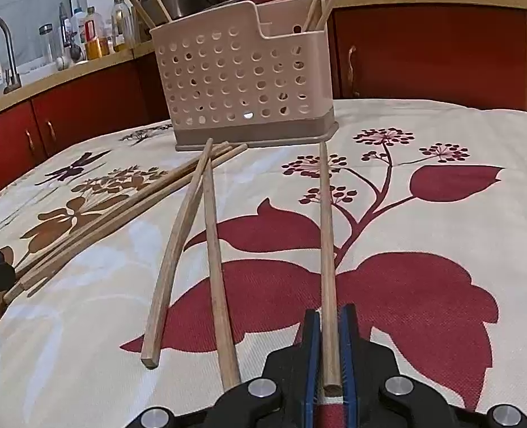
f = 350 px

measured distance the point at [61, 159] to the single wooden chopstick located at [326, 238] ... 56.8 cm
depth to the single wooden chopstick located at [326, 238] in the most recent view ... 17.5 cm
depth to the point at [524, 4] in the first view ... 34.4 cm
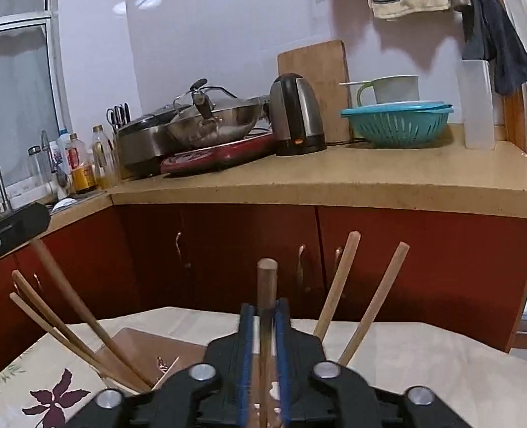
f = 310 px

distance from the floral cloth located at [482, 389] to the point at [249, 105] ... 84.6 cm
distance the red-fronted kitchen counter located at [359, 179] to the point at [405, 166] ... 11.6 cm
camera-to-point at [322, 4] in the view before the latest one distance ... 28.8 cm
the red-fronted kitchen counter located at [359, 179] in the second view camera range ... 44.4 cm
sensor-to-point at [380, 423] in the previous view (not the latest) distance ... 6.1 cm
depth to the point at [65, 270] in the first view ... 20.8 cm
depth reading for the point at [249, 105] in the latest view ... 84.6 cm
